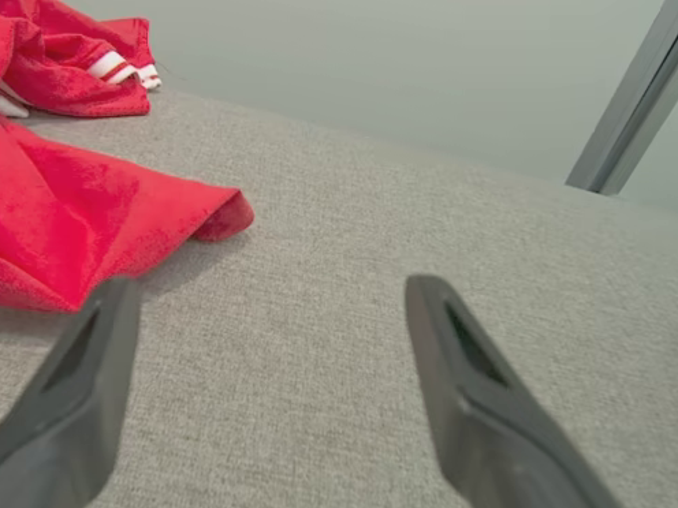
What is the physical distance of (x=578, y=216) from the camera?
0.399m

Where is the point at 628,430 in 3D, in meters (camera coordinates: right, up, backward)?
(0.099, -0.061, -0.247)

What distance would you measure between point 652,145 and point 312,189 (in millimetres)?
531

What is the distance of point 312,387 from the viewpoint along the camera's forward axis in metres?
0.224

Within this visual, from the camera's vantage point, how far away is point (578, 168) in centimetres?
74.5

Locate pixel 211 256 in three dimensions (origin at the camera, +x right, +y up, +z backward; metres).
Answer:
(-0.050, -0.001, -0.264)

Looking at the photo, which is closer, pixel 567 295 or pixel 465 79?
pixel 567 295

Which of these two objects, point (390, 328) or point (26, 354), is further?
point (390, 328)

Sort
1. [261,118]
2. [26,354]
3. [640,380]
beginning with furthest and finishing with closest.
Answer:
[261,118], [640,380], [26,354]

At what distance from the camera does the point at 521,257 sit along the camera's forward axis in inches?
12.97

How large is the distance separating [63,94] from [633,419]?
28.2 centimetres

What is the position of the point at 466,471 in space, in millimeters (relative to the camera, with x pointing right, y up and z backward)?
(15, -26, -83)

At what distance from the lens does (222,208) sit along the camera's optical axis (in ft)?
0.829

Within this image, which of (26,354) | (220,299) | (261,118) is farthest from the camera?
(261,118)

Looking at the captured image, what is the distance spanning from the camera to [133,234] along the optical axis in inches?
8.66

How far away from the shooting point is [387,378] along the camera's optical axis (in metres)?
0.236

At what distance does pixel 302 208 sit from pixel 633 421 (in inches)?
6.18

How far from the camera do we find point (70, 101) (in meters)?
0.326

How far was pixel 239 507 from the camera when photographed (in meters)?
0.185

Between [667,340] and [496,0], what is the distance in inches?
17.19

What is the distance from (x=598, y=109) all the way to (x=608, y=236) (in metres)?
0.369

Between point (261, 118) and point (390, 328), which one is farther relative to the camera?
point (261, 118)

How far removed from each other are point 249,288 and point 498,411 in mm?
181
